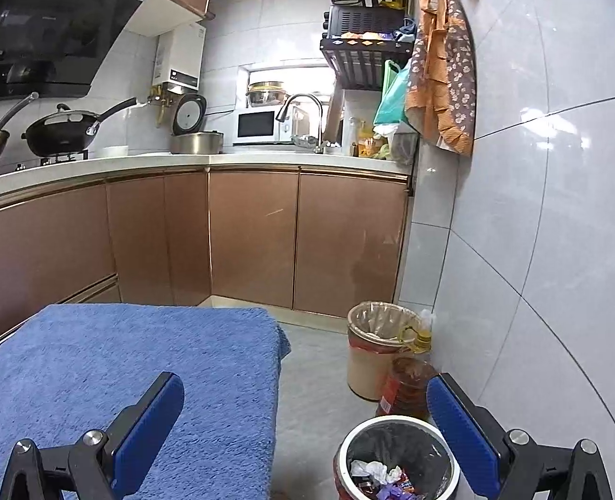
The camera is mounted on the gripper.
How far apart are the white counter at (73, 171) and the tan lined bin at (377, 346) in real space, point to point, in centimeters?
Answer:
102.8 centimeters
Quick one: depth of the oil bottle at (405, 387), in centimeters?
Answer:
70.6 centimeters
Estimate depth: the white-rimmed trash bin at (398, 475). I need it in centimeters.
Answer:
48.6 centimeters
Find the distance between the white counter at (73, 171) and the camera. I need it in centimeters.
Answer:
59.6 centimeters
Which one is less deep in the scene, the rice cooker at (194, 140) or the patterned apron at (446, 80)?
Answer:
the patterned apron
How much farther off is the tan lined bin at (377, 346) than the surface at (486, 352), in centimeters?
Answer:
35.6 centimeters
